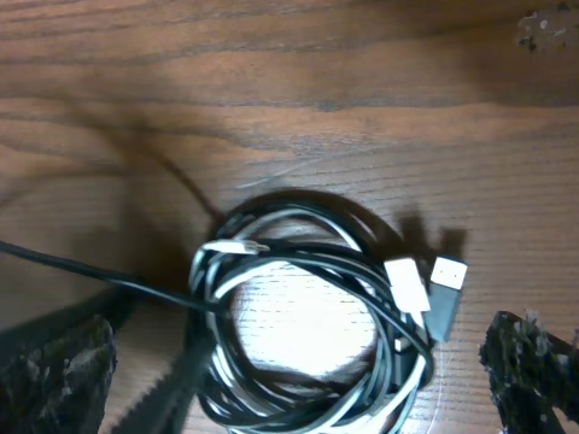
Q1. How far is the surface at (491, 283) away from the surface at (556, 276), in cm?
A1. It comes to 2.8cm.

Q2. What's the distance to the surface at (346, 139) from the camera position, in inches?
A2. Roughly 7.1in.

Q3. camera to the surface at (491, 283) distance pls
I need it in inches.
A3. 7.2in, roughly.

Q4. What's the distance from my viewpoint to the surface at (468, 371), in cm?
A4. I'd estimate 19.6cm.

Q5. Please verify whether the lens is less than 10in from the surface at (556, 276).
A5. Yes

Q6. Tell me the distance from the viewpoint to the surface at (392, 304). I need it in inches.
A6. Looks like 6.9in.

